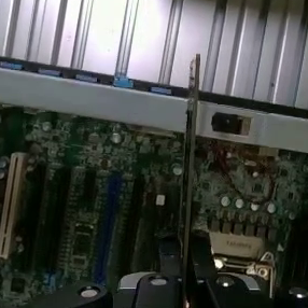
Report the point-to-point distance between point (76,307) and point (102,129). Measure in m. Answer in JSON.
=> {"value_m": 0.267}
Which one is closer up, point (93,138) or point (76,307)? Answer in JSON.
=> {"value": "point (76,307)"}
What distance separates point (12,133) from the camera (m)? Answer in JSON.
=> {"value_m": 0.351}
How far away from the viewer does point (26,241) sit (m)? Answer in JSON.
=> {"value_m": 0.359}
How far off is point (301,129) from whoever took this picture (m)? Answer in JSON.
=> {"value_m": 0.218}
